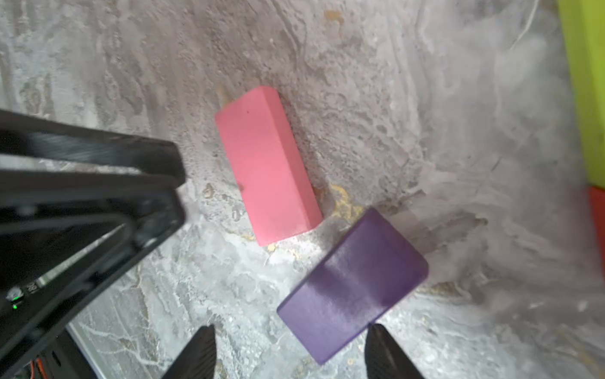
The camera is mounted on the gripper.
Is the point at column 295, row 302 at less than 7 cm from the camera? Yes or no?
No.
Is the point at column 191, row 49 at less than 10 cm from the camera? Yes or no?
No.
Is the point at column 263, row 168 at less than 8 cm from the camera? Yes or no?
No.
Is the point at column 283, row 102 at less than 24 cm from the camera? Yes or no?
Yes.
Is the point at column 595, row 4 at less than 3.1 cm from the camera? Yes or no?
No.
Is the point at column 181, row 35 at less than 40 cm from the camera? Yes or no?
Yes.
